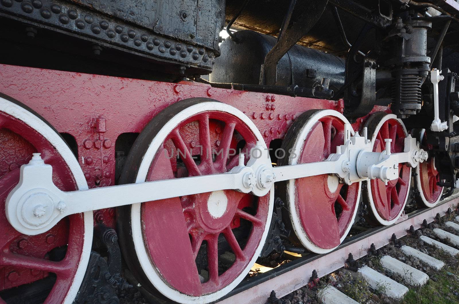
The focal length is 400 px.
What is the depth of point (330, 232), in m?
3.72
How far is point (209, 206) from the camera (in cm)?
286.7
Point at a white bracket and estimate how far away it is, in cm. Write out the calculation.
Position in the image: (436, 114)
Edge pixels: (435, 68), (438, 131)
Apparent span = sqrt((438 - 435)^2 + (131 - 68)^2) = 63 px
True span ≈ 72.1 cm
Distance from the camera = focal length * true span / apparent span = 400 * 72.1 / 63 = 457.8 cm
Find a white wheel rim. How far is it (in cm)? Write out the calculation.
Position in the image: (292, 187)
Edge pixels: (310, 250), (315, 112)
Apparent span = sqrt((315 - 310)^2 + (250 - 112)^2) = 138 px
True span ≈ 121.3 cm
Distance from the camera = focal length * true span / apparent span = 400 * 121.3 / 138 = 351.6 cm
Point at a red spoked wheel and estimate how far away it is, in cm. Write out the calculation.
Position in the image: (318, 192)
Edge pixels: (313, 109), (322, 253)
Apparent span = sqrt((322 - 313)^2 + (253 - 109)^2) = 144 px
True span ≈ 132.0 cm
Distance from the camera = focal length * true span / apparent span = 400 * 132.0 / 144 = 366.7 cm
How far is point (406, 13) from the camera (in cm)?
408.7
